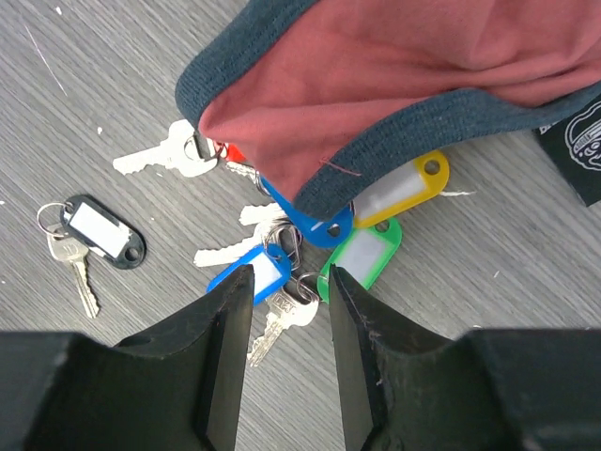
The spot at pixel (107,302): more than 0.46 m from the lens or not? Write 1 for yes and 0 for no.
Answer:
0
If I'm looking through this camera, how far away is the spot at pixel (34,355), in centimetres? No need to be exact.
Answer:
3 cm
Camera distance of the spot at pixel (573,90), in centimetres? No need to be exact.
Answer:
12 cm
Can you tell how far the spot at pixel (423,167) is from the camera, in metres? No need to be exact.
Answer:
0.15 m
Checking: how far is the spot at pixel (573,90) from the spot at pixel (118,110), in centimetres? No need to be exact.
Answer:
18 cm
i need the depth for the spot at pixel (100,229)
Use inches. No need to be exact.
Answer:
7 in
